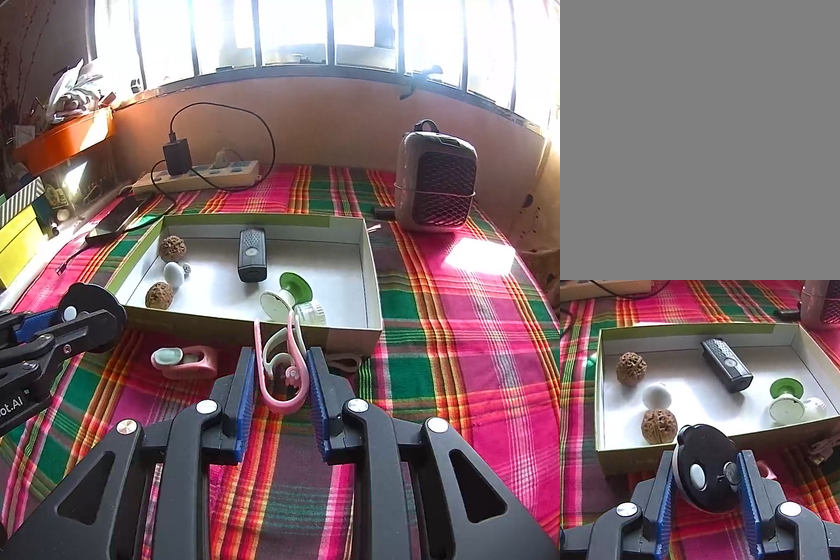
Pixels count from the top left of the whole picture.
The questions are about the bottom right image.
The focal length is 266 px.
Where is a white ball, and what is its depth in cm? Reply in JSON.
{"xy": [657, 395], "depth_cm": 22.0}
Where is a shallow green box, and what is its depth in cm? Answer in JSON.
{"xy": [620, 458], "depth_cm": 16.9}
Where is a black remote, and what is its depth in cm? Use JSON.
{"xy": [727, 365], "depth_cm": 25.7}
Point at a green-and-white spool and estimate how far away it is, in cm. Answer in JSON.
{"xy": [786, 399], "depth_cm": 22.3}
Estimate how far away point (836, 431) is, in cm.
23.3
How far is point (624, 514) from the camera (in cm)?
7.4
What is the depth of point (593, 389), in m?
0.24
